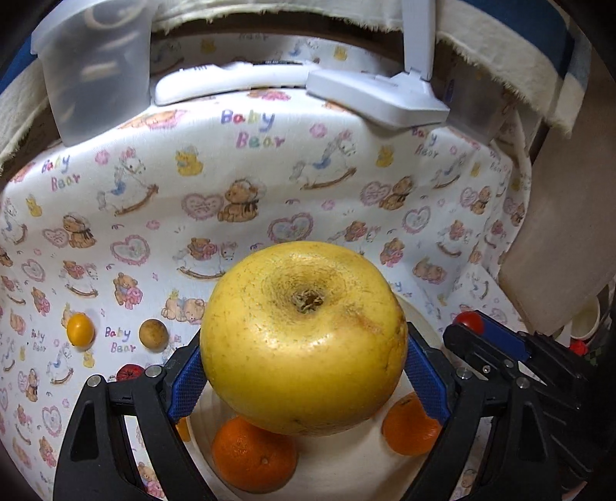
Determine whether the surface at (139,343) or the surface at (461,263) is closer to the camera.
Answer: the surface at (139,343)
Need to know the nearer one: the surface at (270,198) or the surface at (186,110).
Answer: the surface at (186,110)
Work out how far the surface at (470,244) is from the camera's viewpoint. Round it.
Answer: 24 centimetres
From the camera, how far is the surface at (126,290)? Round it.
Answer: 16 centimetres
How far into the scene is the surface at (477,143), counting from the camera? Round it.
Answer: 18 centimetres
